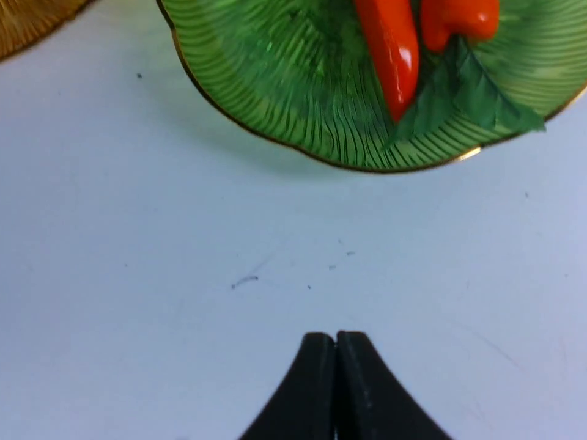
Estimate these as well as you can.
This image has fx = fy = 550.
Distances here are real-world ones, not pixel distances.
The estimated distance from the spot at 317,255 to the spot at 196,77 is 11.7 cm.
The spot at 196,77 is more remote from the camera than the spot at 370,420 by 21.1 cm.
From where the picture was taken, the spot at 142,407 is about 32.8 cm away.
